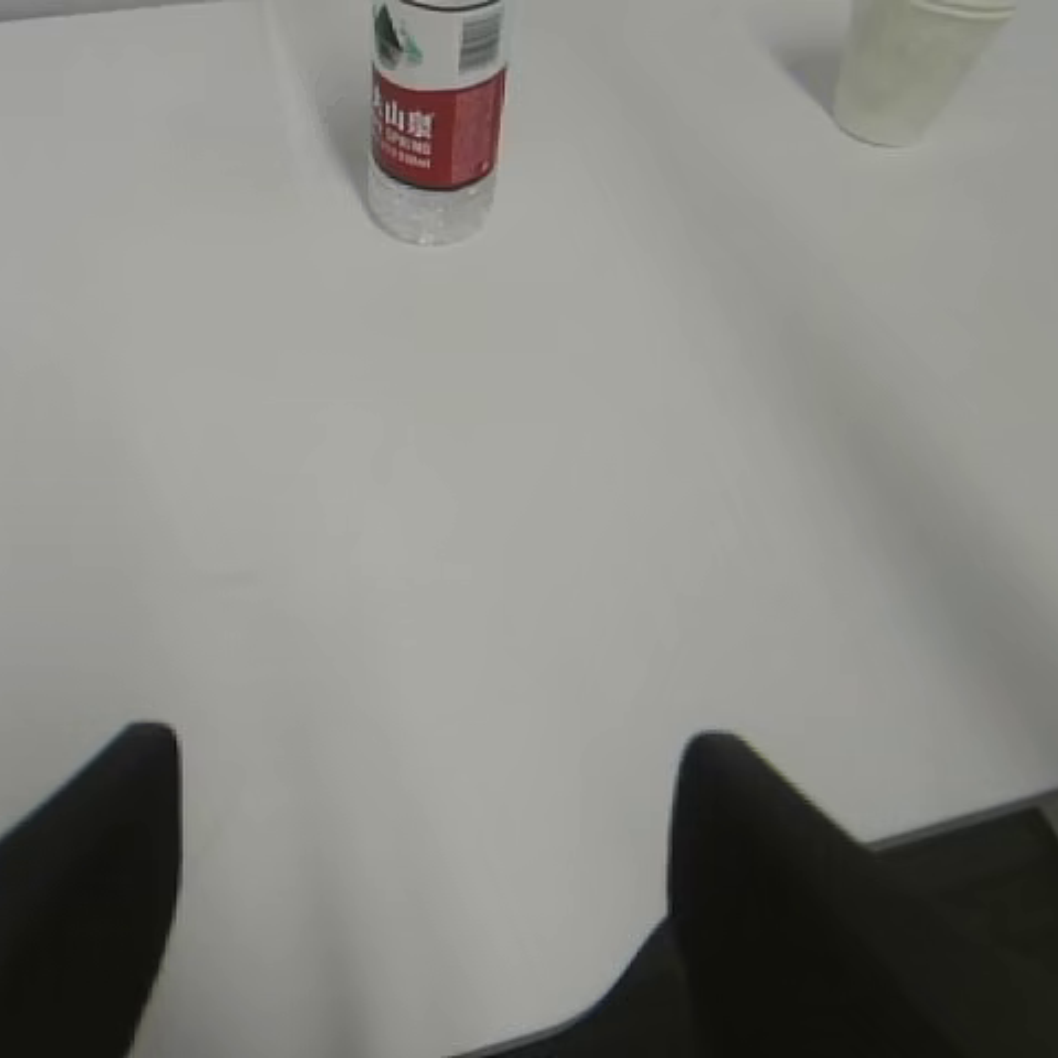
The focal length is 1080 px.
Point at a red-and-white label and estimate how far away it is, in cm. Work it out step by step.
Pixel: (437, 111)
Opposite edges: (375, 94), (503, 94)
Apparent size = 503 - 375 = 128 px
Real size ~ 4.7 cm
Depth = focal length * real size / apparent size = 1080 * 4.7 / 128 = 39.7 cm
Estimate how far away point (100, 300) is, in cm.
42.6
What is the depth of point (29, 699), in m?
0.32
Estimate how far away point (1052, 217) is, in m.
0.47
